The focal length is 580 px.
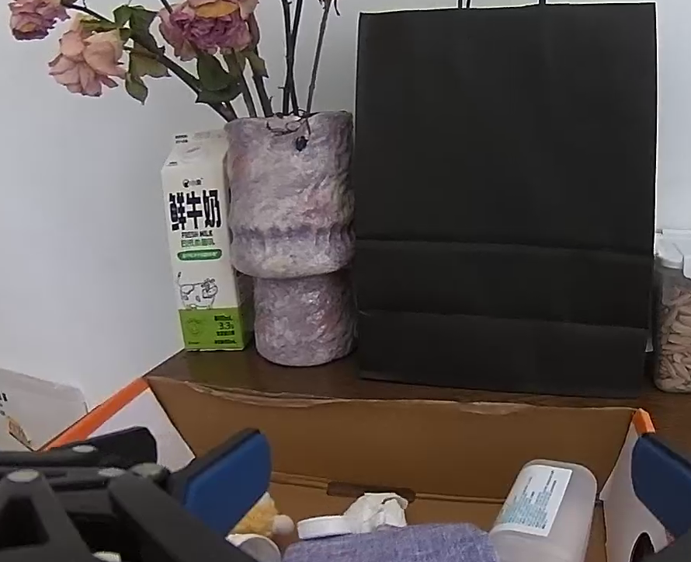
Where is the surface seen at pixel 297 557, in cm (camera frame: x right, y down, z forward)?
(-2.8, 13.4, 26.1)

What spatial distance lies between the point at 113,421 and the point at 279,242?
235 millimetres

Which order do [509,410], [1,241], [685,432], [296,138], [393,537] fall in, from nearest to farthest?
[393,537] → [509,410] → [685,432] → [296,138] → [1,241]

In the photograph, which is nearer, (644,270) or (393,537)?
(393,537)

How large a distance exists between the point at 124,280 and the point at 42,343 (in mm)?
282

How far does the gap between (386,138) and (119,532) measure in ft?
1.43

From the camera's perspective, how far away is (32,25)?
19.49 inches

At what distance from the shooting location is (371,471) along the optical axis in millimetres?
356

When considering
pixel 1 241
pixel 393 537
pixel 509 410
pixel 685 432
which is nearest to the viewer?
pixel 393 537

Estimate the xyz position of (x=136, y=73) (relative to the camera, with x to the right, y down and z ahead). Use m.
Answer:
(-0.201, -0.190, 0.490)

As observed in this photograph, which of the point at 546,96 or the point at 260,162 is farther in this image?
the point at 260,162

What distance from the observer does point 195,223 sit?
0.59m

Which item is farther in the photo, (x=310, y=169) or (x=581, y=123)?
(x=310, y=169)

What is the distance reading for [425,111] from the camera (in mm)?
464

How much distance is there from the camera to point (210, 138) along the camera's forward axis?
59.0 centimetres

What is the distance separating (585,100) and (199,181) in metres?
0.38

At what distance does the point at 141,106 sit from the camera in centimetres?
70.1

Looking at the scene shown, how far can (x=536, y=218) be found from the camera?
44.3cm

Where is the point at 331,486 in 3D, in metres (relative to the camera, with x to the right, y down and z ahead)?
(-0.012, 0.134, 0.365)

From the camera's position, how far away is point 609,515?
0.28 metres

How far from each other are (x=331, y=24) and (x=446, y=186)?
0.24 m

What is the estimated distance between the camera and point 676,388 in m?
0.43

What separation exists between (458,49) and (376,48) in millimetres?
70
